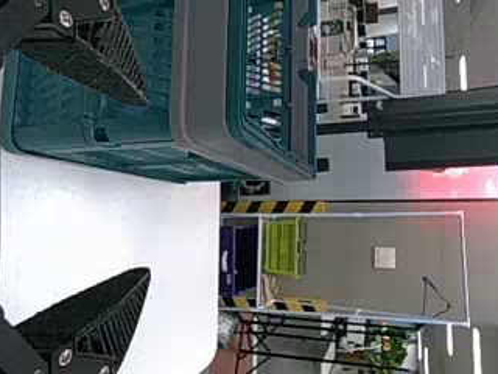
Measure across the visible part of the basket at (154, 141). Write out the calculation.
True size ~ 39.2 cm
Edges: (5, 91), (313, 91)
Apparent size = 313 - 5 = 308 px
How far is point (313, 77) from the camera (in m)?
0.546
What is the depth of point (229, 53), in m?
0.254
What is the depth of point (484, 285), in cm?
192.2
